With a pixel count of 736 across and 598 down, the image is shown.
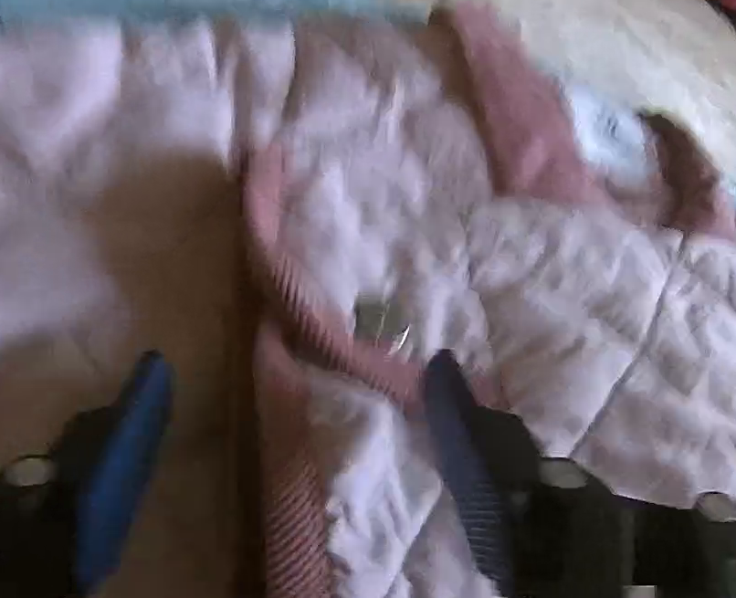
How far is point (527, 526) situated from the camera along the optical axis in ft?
0.25

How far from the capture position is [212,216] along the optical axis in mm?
165

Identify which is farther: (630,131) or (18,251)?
(630,131)

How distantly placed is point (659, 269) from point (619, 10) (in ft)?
1.95

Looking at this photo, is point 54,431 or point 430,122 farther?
point 430,122

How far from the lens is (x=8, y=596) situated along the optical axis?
0.05 meters

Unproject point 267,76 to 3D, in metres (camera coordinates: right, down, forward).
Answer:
(-0.039, -0.087, 0.206)

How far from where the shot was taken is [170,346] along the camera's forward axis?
139mm

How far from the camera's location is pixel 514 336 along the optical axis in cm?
16.3

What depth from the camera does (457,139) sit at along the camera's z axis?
0.23 m

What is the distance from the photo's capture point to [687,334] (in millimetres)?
187

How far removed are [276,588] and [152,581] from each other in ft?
0.12

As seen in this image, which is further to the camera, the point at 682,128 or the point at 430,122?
the point at 682,128

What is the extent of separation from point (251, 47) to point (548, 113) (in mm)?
143

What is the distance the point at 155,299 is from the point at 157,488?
0.168 feet

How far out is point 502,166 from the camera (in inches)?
9.07

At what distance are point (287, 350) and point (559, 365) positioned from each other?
0.08m

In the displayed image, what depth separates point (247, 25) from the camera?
0.733 ft

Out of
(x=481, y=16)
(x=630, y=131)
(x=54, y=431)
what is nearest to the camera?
(x=54, y=431)

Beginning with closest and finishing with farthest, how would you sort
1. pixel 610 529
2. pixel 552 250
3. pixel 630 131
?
pixel 610 529 < pixel 552 250 < pixel 630 131

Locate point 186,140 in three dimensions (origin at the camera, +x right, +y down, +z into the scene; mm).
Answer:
(-60, -52, 174)

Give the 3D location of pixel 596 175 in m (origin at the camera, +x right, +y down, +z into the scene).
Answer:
(0.125, -0.063, 0.281)

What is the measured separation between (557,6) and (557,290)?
0.47 metres
